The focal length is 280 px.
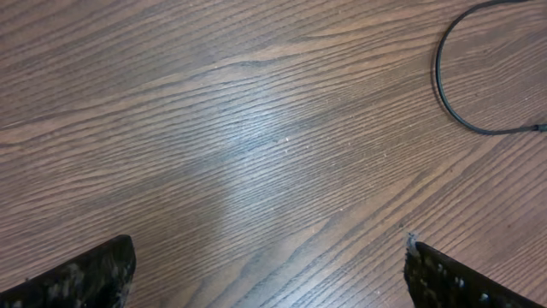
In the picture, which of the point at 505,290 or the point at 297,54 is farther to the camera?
the point at 297,54

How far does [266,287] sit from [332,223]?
0.260 feet

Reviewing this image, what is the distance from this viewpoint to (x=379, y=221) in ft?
0.851

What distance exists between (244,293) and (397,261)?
145 millimetres

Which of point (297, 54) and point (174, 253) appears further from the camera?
point (297, 54)

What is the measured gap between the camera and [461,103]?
0.293 meters

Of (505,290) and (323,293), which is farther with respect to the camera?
(323,293)

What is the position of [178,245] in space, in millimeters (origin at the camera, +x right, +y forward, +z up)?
(-76, 220, -72)

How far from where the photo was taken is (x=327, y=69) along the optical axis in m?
0.263

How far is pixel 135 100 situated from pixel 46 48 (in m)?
0.076

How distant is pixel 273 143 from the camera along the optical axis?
245 mm

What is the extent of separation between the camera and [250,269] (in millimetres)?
231

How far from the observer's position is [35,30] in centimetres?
21.3

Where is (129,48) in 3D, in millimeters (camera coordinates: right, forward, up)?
(-119, 226, 87)

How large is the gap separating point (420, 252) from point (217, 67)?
21.0cm

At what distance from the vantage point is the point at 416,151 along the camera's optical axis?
275 mm

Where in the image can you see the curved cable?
[449,107]

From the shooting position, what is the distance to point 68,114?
21.2 cm
